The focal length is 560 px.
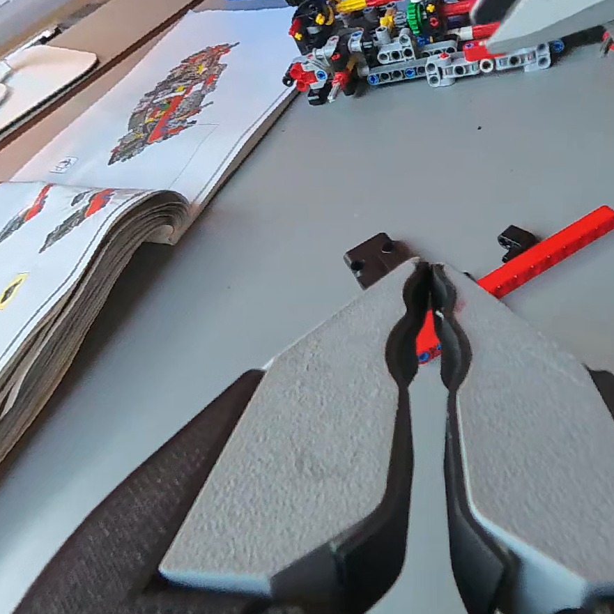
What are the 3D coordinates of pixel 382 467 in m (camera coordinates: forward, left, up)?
(0.077, -0.011, -0.022)

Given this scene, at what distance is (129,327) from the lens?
0.983 feet

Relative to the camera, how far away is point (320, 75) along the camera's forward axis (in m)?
0.365

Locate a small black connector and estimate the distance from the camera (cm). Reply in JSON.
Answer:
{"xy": [514, 237], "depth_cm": 22.1}

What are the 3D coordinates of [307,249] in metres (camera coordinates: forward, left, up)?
(0.284, -0.003, 0.028)

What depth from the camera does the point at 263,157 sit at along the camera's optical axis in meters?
0.357

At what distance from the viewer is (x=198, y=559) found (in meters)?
0.070

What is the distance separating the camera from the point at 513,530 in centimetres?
6.5

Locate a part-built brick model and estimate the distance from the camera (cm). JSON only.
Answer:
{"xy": [400, 41], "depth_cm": 33.6}

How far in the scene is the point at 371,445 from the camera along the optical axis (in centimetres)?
8.1

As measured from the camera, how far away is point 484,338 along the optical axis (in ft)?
0.321

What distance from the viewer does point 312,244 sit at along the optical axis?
0.934 feet

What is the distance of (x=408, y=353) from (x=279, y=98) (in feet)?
1.050
